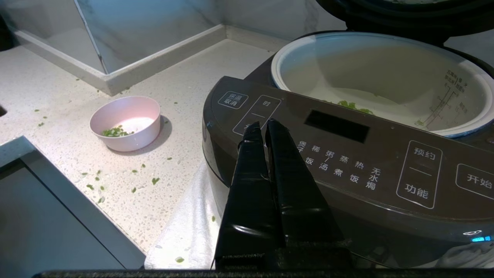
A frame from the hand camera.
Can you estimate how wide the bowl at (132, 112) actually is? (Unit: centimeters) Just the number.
11.9
